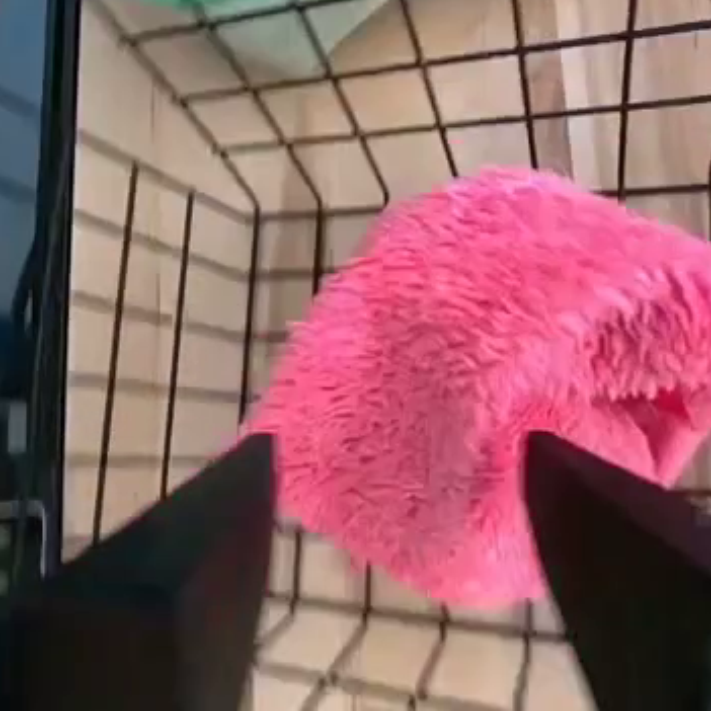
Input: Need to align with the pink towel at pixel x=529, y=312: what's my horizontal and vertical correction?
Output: 2.1 centimetres right; 2.1 centimetres up
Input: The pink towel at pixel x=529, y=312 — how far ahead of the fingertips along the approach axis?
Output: 1.2 centimetres
